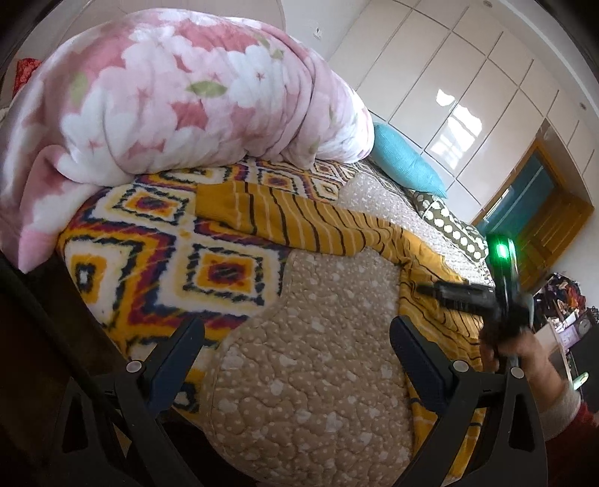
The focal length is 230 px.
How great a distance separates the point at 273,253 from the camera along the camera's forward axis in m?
0.277

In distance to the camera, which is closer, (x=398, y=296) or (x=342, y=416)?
(x=342, y=416)

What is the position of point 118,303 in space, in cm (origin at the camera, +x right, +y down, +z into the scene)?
(-13.4, 3.9, 13.0)

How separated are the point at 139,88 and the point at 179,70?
0.055 meters

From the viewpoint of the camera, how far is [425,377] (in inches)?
2.73

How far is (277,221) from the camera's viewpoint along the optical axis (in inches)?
11.64

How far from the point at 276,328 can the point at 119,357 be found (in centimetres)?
13.4

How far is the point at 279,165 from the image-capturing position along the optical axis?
1.563 feet

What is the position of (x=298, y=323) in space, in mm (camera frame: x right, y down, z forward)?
(0, 67, 207)

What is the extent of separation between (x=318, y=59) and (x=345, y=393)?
0.487m

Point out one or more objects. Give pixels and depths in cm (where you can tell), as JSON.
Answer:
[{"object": "turquoise pillow", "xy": [404, 160], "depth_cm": 75.2}, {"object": "beige quilt", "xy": [318, 355], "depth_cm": 18.9}, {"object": "patterned yellow blanket", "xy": [149, 239], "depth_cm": 18.6}, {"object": "green dotted pillow", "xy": [453, 228], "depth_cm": 76.1}, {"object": "wooden door", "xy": [542, 224]}, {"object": "rolled pink floral duvet", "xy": [168, 97], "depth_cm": 18.2}]

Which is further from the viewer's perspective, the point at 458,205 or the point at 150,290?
the point at 458,205

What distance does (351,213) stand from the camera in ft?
1.414

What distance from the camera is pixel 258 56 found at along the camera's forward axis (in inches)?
9.64

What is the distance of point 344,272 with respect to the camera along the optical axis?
30.7 centimetres

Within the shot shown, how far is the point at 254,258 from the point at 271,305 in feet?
0.205

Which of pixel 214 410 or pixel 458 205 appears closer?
pixel 214 410

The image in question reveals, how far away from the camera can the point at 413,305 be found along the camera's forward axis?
1.044 ft
